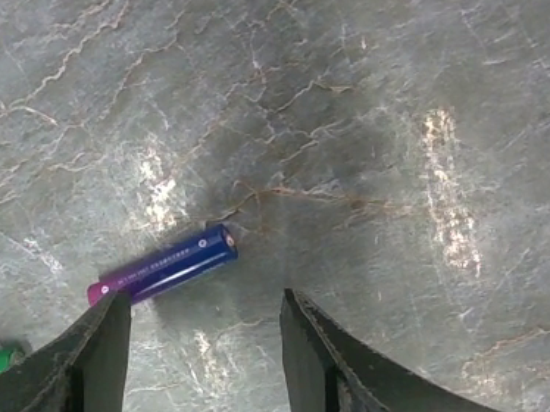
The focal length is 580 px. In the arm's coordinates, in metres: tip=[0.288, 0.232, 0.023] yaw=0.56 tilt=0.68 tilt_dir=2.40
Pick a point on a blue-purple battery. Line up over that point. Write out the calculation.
Blue-purple battery: at (209, 249)
Spot straight below the gripper: (212, 292)
Gap right in the image ≈ 0.000 m
Gap up in the image ≈ 0.013 m
Image right, in the arm's axes = (cos(yaw), sin(yaw)) = (cos(0.56), sin(0.56)) = (0.847, 0.531)
Image up, in the arm's axes = (-sin(yaw), cos(yaw)) = (-0.531, 0.847)
Move = gap right × image right + gap up × image up = 0.000 × (0.847, 0.531) + 0.013 × (-0.531, 0.847) = (-0.007, 0.011) m
New position = tip + move = (0.288, 0.232) + (-0.007, 0.011) = (0.281, 0.243) m
Length of the move = √((-0.007)² + 0.011²) = 0.013 m
Lined up before moving (within 0.02 m)? 0.013 < 0.02, so yes
